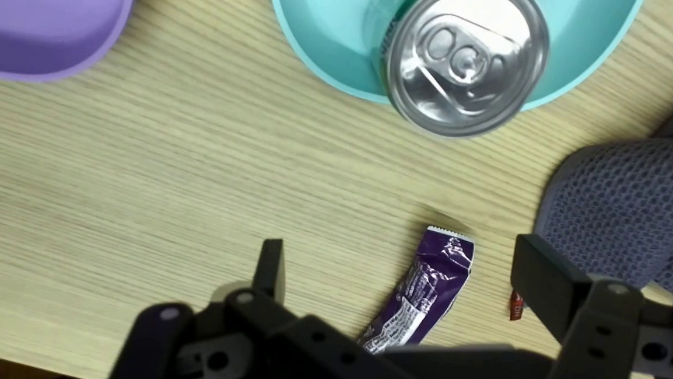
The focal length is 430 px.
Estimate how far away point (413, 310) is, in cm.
29.7
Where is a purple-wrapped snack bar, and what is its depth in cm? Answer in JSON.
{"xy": [426, 292], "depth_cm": 29.1}
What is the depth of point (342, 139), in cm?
26.9
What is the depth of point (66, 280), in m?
0.31
